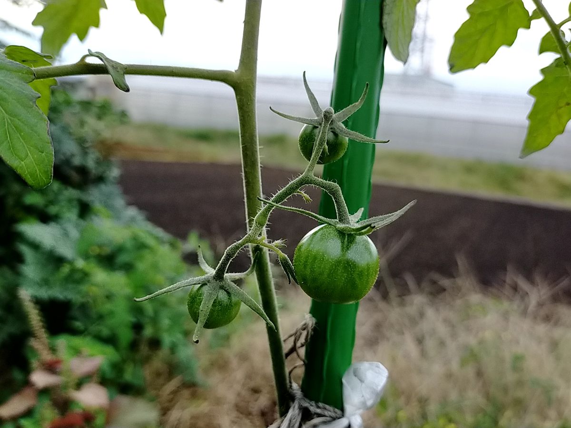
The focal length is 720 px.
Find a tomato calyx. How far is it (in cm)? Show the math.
Pixel: (353, 219)
Edge pixels: (258, 199), (408, 210)
Size in the image = sqrt((408 - 258)**2 + (210 - 199)**2) = 150 px
True size ~ 3.7 cm
Distance from the camera = focal length * true size / size in the image = 720 * 3.7 / 150 = 17.8 cm
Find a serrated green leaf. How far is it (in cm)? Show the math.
Pixel: (34, 63)
Edge pixels: (20, 46), (49, 109)
Size in the image = sqrt((49 - 20)**2 + (109 - 46)**2) = 69 px
True size ~ 2.1 cm
Distance from the camera = focal length * true size / size in the image = 720 * 2.1 / 69 = 21.9 cm
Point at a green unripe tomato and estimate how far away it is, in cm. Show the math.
Pixel: (336, 265)
Edge pixels: (293, 255), (377, 274)
Size in the image = sqrt((377 - 293)**2 + (274 - 255)**2) = 86 px
True size ~ 2.2 cm
Distance from the camera = focal length * true size / size in the image = 720 * 2.2 / 86 = 18.4 cm
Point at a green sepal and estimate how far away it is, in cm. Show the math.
Pixel: (373, 222)
Edge pixels: (339, 231), (416, 202)
Size in the image = sqrt((416 - 339)**2 + (231 - 202)**2) = 82 px
True size ~ 2.0 cm
Distance from the camera = focal length * true size / size in the image = 720 * 2.0 / 82 = 17.6 cm
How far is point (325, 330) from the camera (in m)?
0.249
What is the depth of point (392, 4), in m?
0.220
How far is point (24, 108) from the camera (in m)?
0.184
